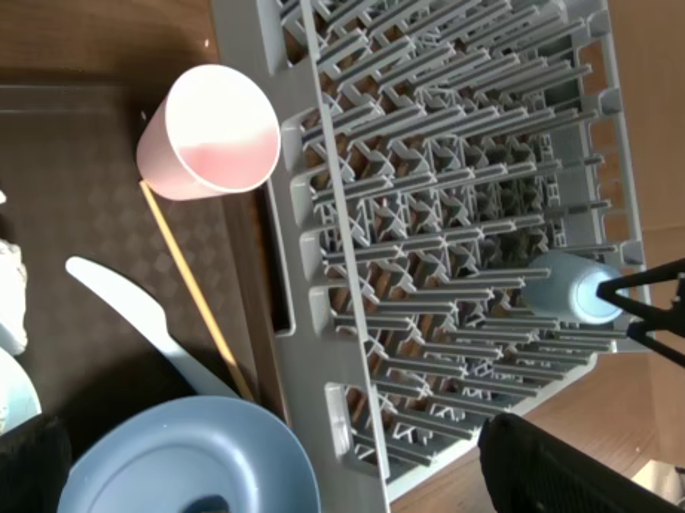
[request] left shift needed to align gripper with the pink cup?
[reply] yes
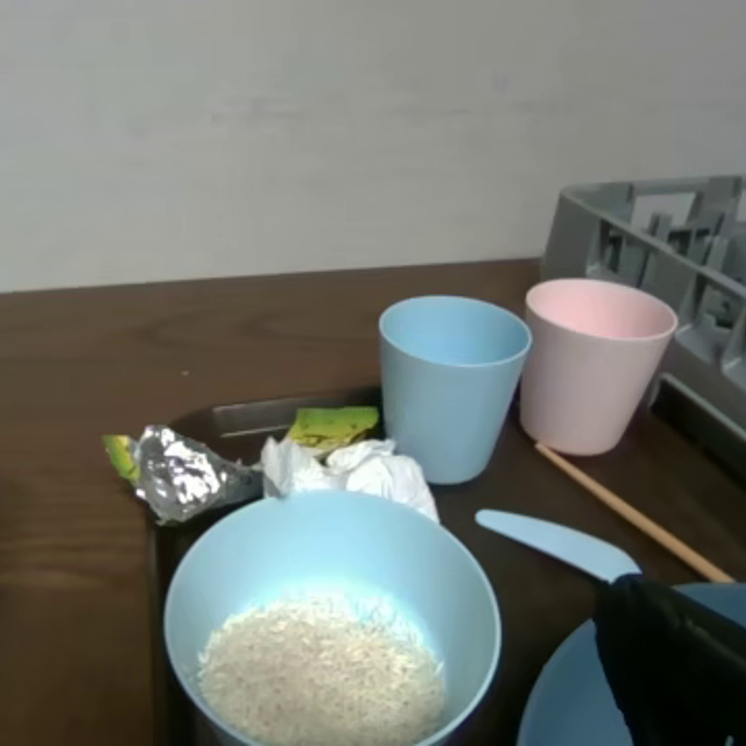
[request] left shift needed to align gripper with the bowl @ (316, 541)?
[reply] no
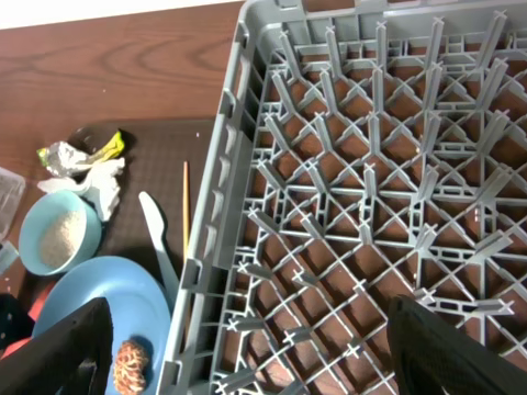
[request] left shift needed to align gripper with the blue plate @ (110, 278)?
[reply] yes
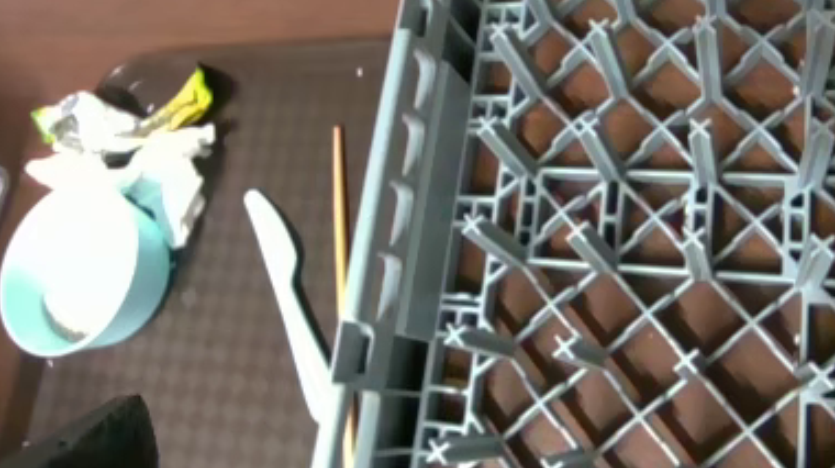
[request] left shift needed to align gripper with the grey rack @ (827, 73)?
[reply] no
